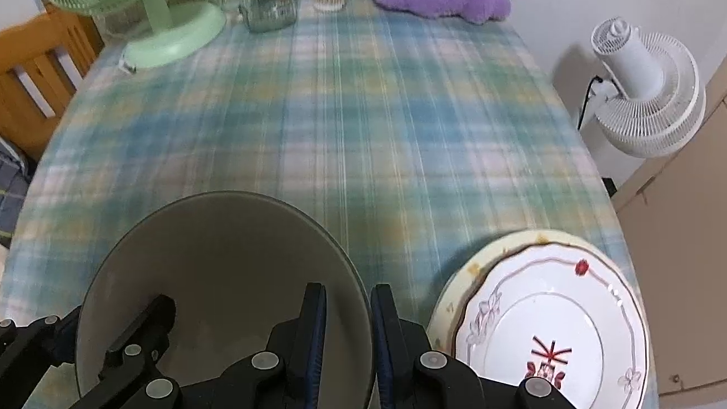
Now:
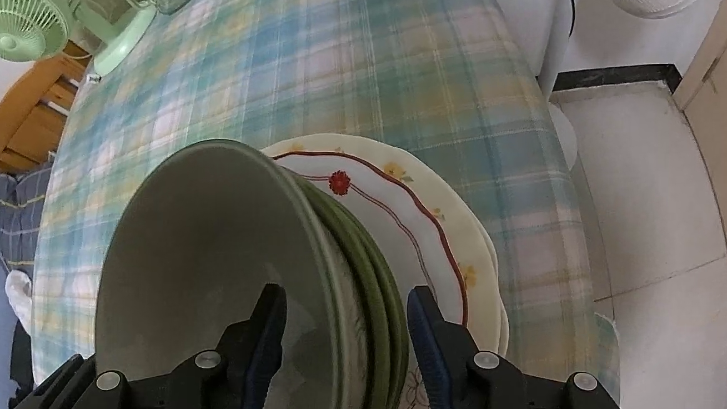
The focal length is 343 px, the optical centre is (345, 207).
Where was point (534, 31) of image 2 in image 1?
hidden
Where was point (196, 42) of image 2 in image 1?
[323, 83]
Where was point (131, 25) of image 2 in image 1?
[195, 25]
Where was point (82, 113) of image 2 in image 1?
[105, 104]
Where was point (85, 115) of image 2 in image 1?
[111, 107]
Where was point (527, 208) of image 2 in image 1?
hidden
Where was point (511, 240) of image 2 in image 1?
hidden
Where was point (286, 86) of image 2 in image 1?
[466, 173]
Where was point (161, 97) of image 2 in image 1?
[281, 129]
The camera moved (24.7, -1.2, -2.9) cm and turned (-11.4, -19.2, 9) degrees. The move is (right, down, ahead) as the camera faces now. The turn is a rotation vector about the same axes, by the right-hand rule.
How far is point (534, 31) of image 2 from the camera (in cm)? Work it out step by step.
Same point in image 1: hidden, so can't triangulate
Estimated depth ≈ 64.1 cm
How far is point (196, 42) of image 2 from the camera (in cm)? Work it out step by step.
Same point in image 1: (323, 83)
Lens distortion: too large to triangulate
Estimated depth ≈ 35.8 cm
